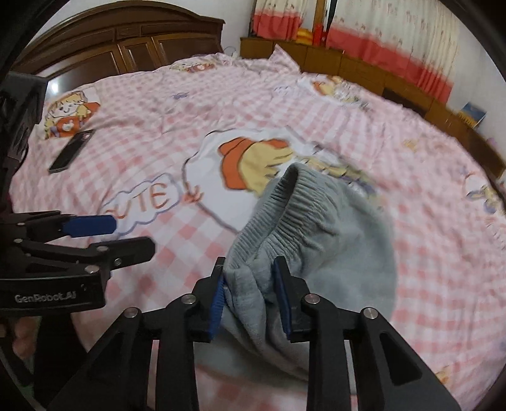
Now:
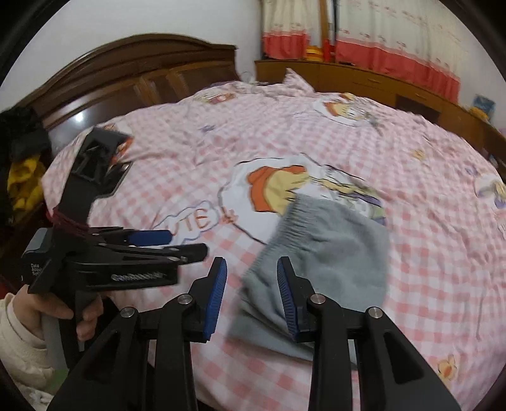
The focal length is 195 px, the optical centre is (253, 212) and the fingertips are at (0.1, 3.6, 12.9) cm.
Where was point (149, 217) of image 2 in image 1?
[100, 193]
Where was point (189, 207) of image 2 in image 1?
[145, 181]
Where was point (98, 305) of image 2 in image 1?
[28, 320]
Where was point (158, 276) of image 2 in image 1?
[71, 297]
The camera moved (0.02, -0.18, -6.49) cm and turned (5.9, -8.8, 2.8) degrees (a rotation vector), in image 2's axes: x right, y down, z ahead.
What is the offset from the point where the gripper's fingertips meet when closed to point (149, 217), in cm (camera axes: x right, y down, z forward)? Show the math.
Match in image 1: (100, 193)
Lens distortion: too large to triangulate
Depth ≈ 31.1 cm
Right of the camera ≈ -18.3 cm
Down from the camera ≈ 0.8 cm
Offset = (right, down, depth) - fingertips = (-18.3, 0.8, 31.1) - (0.1, 3.6, 12.9) = (-18.4, -2.8, 18.2) cm
Between the fingers? no
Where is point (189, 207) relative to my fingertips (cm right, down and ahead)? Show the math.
Match in image 1: (145, 181)
Lens distortion: too large to triangulate
Depth ≈ 32.2 cm
Right of the camera ≈ -11.0 cm
Down from the camera ≈ -0.9 cm
Offset = (right, down, depth) - fingertips = (-11.0, -0.9, 32.2) - (0.1, 3.6, 12.9) = (-11.1, -4.5, 19.3) cm
Between the fingers? no
